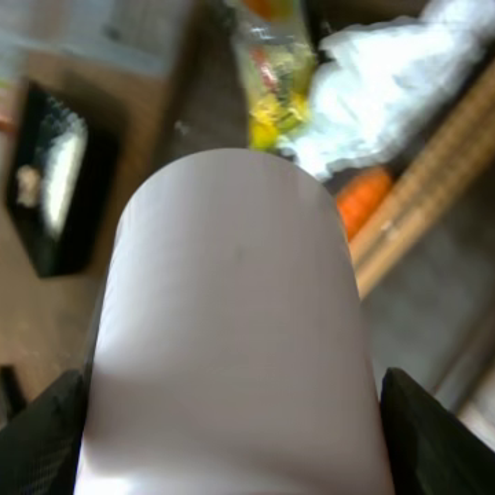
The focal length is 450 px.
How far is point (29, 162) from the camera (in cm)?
66.3
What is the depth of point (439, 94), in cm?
19.0
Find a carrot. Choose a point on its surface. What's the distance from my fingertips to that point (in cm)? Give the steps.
Where the fingertips would meet: pixel (243, 409), depth ≈ 9.5 cm
Carrot: pixel (360, 198), depth ≈ 21.5 cm
Forward = object depth − fingertip depth = 21.5 − 9.5 = 12.0 cm
Right of the fingertips ≈ 5.6 cm
Down from the fingertips ≈ -5.7 cm
Total distance = √(forward² + right² + down²) = √(12.0² + 5.6² + (-5.7)²) = 14.4 cm
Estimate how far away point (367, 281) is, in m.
0.22
